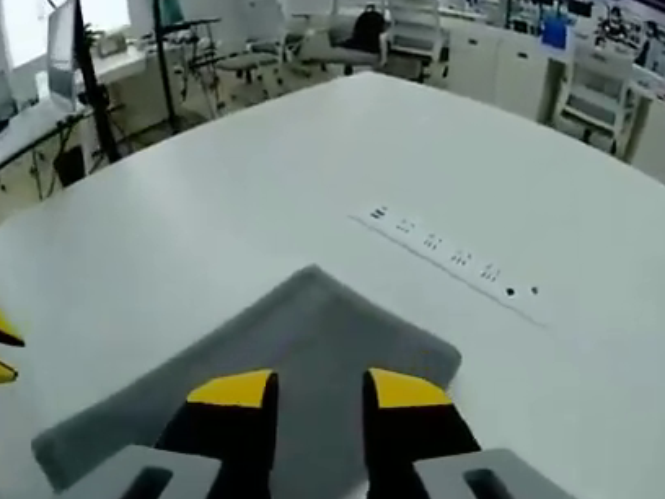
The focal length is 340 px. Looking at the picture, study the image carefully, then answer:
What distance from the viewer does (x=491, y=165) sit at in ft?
1.844

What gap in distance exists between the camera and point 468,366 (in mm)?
295

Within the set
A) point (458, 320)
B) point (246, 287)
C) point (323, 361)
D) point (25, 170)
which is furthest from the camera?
point (25, 170)

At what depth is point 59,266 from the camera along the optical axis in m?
0.378

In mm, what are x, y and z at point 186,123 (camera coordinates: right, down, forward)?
(-1259, -1086, 2653)

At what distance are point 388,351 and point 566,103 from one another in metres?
2.470

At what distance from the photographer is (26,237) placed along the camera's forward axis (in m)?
0.421

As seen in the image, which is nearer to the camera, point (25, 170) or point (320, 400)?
point (320, 400)

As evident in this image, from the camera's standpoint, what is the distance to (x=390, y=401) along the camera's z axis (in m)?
0.093

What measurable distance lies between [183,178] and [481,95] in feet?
8.223

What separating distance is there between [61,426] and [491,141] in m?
0.822

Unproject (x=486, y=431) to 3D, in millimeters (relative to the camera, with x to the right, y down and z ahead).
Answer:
(134, 158, 246)

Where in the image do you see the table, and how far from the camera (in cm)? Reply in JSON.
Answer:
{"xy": [259, 181], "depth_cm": 52.3}

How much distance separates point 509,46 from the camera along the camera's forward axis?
6.408ft

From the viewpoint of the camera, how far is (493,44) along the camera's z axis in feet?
6.679

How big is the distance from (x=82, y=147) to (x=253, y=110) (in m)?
1.673

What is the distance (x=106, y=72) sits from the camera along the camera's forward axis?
1499 millimetres

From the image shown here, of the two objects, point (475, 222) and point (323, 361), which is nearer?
point (323, 361)

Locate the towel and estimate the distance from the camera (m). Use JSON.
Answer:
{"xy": [308, 344], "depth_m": 0.316}
